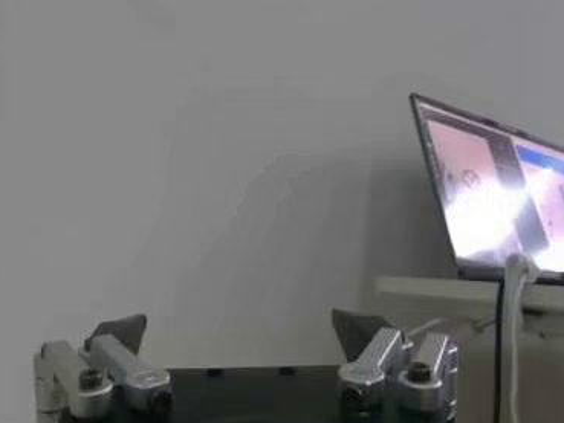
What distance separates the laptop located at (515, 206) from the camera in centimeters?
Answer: 68cm
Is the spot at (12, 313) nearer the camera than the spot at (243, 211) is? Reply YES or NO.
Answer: YES
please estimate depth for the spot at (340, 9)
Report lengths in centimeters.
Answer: 72cm
